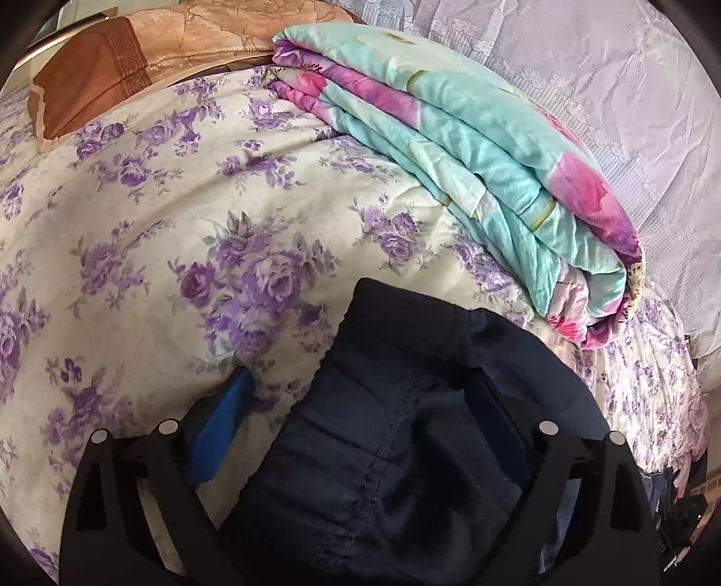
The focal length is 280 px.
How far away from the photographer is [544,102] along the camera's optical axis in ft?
1.12

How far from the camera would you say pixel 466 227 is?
0.20 meters

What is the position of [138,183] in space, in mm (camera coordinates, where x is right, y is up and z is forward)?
(-120, 61, 106)

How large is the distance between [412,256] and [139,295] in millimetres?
140

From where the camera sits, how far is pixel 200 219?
0.11 meters

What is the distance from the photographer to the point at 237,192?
12.8 centimetres

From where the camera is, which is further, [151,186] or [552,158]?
[552,158]

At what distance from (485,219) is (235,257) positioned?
0.569 feet

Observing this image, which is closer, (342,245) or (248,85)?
(342,245)

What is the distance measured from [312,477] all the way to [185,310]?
78 mm

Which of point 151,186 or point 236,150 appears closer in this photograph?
point 151,186

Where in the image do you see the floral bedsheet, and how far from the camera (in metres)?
(180, 226), 0.106 metres

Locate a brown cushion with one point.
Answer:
[135, 59]

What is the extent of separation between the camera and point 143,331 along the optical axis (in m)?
0.08

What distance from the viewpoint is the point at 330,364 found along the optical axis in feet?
0.32

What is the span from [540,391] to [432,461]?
57 mm

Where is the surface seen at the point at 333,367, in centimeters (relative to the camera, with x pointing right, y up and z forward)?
(-0.9, -2.6, 9.7)

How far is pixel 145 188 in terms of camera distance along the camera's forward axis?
0.351ft

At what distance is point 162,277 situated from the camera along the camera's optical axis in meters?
0.09
